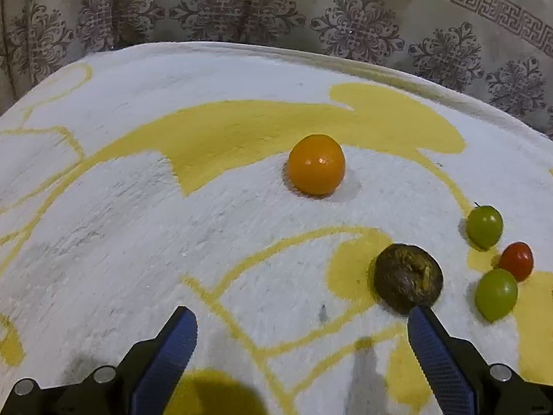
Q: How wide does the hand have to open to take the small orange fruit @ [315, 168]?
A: 3.7 centimeters
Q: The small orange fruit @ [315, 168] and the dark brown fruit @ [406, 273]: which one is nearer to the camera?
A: The dark brown fruit
